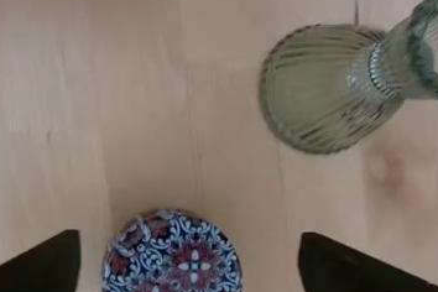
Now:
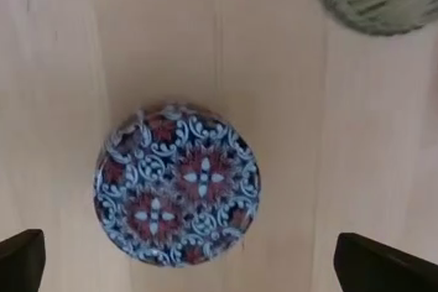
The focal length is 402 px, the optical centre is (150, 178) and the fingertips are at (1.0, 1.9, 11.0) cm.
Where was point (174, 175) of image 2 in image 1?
[170, 264]
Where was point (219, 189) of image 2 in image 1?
[208, 276]
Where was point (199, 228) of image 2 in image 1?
out of view
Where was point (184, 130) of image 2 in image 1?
[177, 227]
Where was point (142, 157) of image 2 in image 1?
[143, 250]
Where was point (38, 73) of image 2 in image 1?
[54, 189]
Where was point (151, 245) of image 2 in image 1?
out of view
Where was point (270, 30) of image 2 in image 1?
[236, 152]
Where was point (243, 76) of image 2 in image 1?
[219, 187]
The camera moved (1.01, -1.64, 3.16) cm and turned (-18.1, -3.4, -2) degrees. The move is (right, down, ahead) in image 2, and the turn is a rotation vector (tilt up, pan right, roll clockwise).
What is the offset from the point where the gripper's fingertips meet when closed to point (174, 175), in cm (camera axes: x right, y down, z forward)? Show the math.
In image 1: (170, 264)
Lens distortion: small
Corrected for the turn = (170, 264) rotated by (18.1, 3.4, 2) degrees = (193, 137)
Disparity in y = 137 - 175 = -38 px
Pixels from centre = 137 - 178 = -41 px
Depth = (focal length * move down - pixels from centre * move ahead) / disparity = (402 * (-1.64) - (-41) * 3.16) / (-38) = (-659.28 - (-129.56)) / (-38) = -529.72 / (-38) = 13.9 cm
Right of the camera = (x - centre x) * depth / focal length = (174 - 150) * 13.9 / 402 = 0.8 cm
Down from the camera = (y - centre y) * depth / focal length = (175 - 178) * 13.9 / 402 = -0.1 cm
Offset = (right, down, depth) - fingertips = (0.8, -0.1, 13.9) - (1.0, 1.9, 11.0) = (-0.2, -2.0, 2.9) cm
Between the fingers? no
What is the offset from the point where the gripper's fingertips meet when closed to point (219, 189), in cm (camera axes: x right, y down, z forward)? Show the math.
In image 1: (208, 276)
Lens distortion: small
Corrected for the turn = (208, 276) rotated by (18.1, 3.4, 2) degrees = (230, 150)
Disparity in y = 150 - 189 = -39 px
Pixels from centre = 150 - 178 = -28 px
Depth = (focal length * move down - pixels from centre * move ahead) / disparity = (402 * (-1.64) - (-28) * 3.16) / (-39) = (-659.28 - (-88.48)) / (-39) = -570.8 / (-39) = 14.6 cm
Right of the camera = (x - centre x) * depth / focal length = (219 - 150) * 14.6 / 402 = 2.5 cm
Down from the camera = (y - centre y) * depth / focal length = (189 - 178) * 14.6 / 402 = 0.4 cm
Offset = (right, down, depth) - fingertips = (2.5, 0.4, 14.6) - (1.0, 1.9, 11.0) = (1.5, -1.5, 3.6) cm
Between the fingers? no
